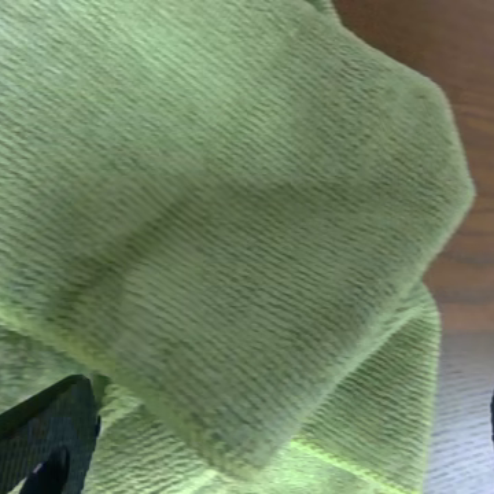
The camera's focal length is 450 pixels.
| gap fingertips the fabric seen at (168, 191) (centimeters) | 5.9 |
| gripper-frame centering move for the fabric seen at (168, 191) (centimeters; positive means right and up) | [-3.0, 3.7] |
